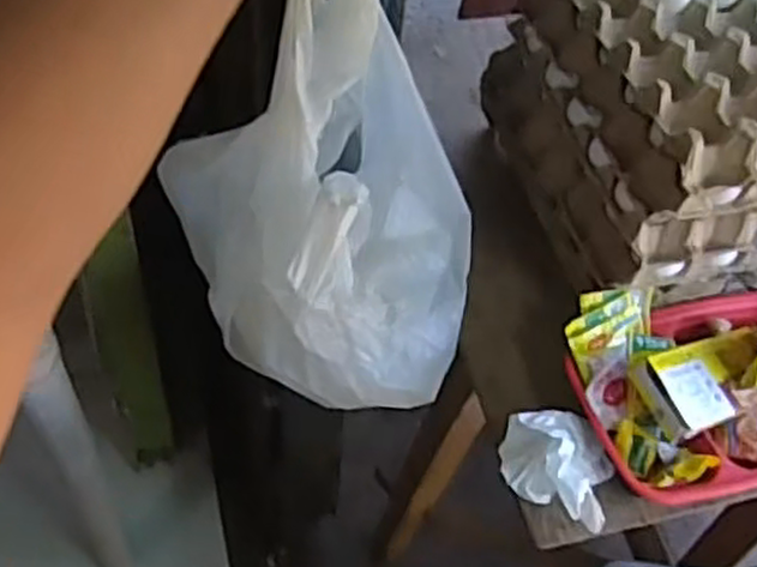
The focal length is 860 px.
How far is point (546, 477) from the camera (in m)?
0.614
